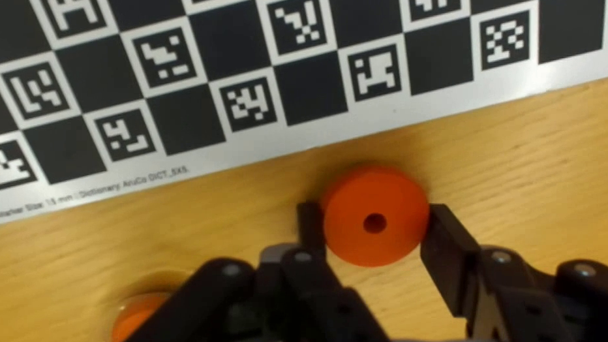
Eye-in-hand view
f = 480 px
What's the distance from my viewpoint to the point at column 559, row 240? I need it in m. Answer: That's 0.188 m.
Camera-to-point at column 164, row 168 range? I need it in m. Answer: The depth is 0.155 m.
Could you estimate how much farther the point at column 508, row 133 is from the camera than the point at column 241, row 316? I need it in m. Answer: Estimated 0.055 m.
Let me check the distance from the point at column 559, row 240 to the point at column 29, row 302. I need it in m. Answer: Best guess: 0.204 m.
